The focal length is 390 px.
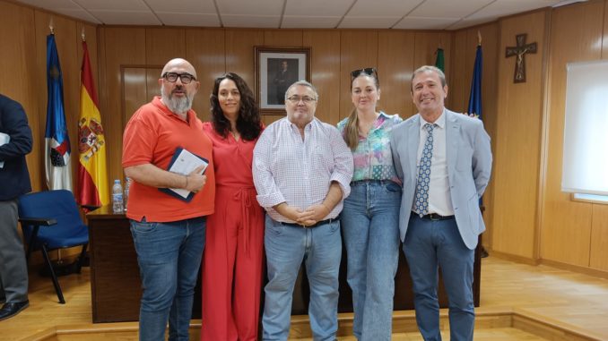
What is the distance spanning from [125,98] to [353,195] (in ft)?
12.3

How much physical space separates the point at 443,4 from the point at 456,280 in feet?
9.82

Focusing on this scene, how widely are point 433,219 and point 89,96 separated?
3.83 m

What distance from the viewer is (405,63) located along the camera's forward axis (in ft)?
16.5

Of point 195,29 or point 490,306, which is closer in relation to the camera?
point 490,306

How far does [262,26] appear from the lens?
476 cm

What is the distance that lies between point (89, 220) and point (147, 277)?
0.89 metres

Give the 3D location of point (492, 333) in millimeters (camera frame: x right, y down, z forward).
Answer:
(1347, 1165, 2785)

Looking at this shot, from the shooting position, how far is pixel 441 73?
2004mm

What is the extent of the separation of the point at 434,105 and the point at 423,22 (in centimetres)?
305

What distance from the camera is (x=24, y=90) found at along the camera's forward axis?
3.75 m

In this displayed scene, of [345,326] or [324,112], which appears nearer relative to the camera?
[345,326]

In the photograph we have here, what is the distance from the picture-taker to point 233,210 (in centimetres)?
213

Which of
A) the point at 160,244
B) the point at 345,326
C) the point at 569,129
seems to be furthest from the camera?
the point at 569,129

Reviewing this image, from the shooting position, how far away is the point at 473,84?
14.7ft

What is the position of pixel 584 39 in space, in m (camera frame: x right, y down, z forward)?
(2.71, -1.27, 3.77)

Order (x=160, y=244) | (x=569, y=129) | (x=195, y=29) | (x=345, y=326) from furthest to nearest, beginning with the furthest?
1. (x=195, y=29)
2. (x=569, y=129)
3. (x=345, y=326)
4. (x=160, y=244)

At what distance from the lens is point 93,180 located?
418 centimetres

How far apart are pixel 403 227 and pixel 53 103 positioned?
3.59 meters

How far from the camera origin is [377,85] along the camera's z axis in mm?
2145

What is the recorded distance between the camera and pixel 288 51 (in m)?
4.89

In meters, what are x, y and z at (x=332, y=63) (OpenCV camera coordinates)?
(0.36, -1.38, 5.00)

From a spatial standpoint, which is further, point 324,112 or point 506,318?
point 324,112
